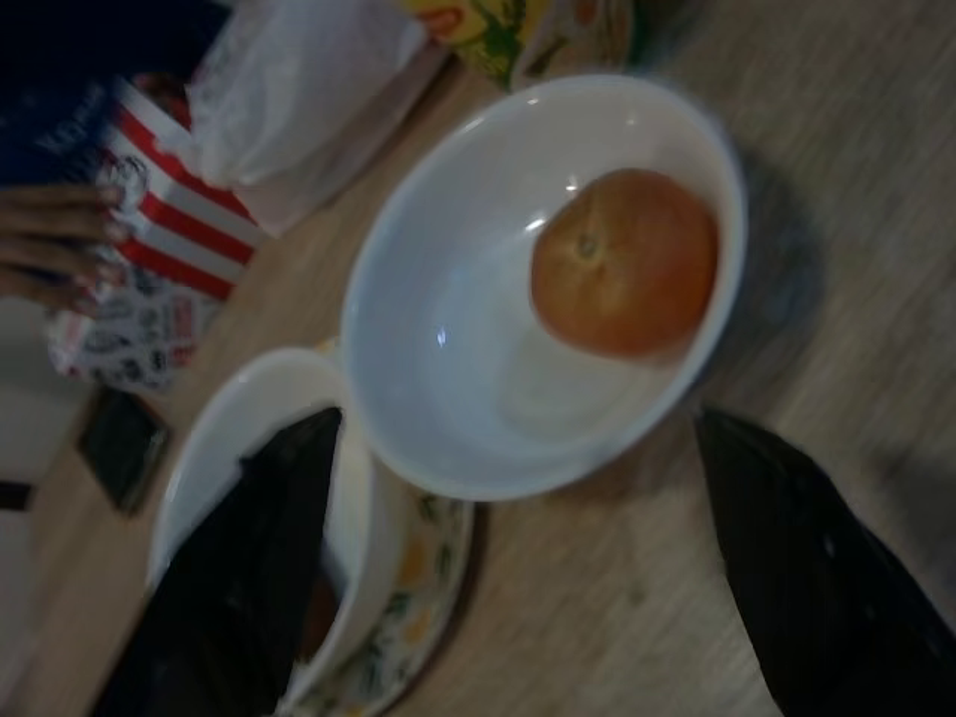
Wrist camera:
Find the distance between the bowl and the camera. No need to be exact. 26 centimetres
With the gripper opened to 40 centimetres, will the bowl fit between the fingers? True or false? True
From the bowl, how far is the fruit? No need to be exact. 10 centimetres
